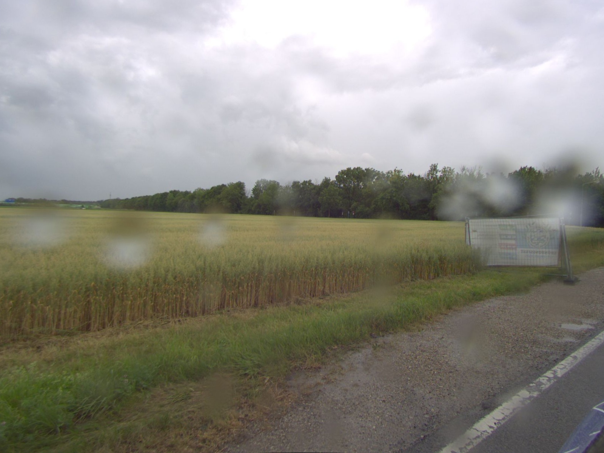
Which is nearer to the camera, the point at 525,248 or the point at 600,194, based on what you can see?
the point at 525,248

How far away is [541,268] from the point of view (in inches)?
527

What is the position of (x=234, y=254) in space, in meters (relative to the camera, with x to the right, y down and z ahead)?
(-1.43, 0.58, 8.02)

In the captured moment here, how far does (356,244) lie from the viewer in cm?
1163

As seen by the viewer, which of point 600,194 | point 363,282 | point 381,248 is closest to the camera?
point 363,282

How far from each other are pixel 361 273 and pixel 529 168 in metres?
81.9

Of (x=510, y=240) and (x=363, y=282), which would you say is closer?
(x=363, y=282)

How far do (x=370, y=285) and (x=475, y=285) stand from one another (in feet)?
8.16

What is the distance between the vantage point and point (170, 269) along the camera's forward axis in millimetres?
6844

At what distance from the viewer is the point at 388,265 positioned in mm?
10350

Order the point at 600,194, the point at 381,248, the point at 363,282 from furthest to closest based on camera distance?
the point at 600,194, the point at 381,248, the point at 363,282

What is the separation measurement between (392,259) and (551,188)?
77.4 metres

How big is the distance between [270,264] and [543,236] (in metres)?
11.4

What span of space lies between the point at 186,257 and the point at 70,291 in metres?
2.23

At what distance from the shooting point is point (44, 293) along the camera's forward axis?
5.61m

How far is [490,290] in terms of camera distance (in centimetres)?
863

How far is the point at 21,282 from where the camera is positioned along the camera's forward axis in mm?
5308

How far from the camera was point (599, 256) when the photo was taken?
59.4 ft

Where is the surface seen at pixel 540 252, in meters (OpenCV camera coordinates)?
(8.84, 0.92, 13.87)

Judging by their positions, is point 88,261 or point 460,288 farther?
point 460,288

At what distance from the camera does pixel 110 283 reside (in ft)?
20.1

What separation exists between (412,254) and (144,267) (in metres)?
8.02

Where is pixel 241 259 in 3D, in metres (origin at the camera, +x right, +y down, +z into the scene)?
(-1.25, 0.66, 7.72)
